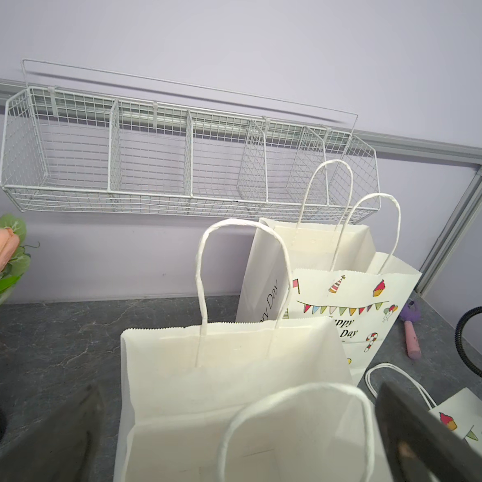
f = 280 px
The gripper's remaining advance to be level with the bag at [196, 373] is 130 millimetres.
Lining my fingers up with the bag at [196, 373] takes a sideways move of 38 millimetres left.
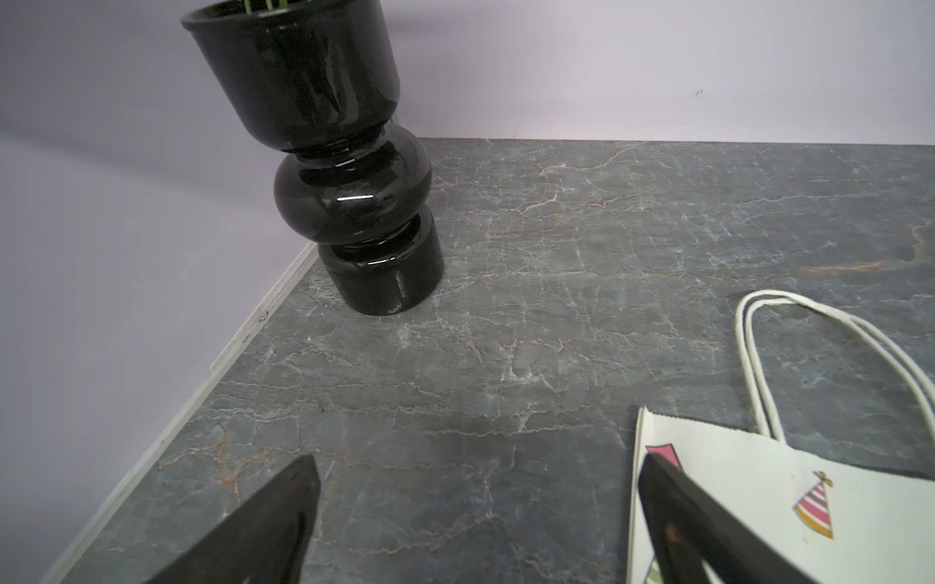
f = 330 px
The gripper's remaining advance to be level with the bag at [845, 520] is 25 millimetres.
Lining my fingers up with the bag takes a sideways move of 169 millimetres right.
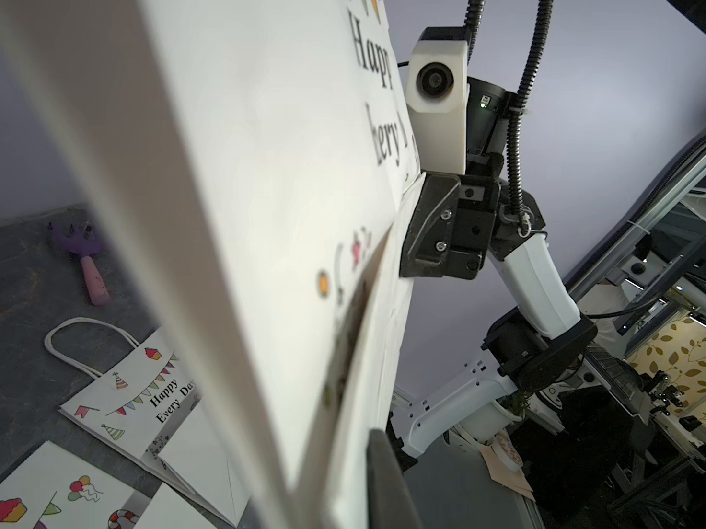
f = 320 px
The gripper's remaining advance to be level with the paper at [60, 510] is 136 millimetres.
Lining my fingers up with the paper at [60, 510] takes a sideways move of 312 millimetres left.
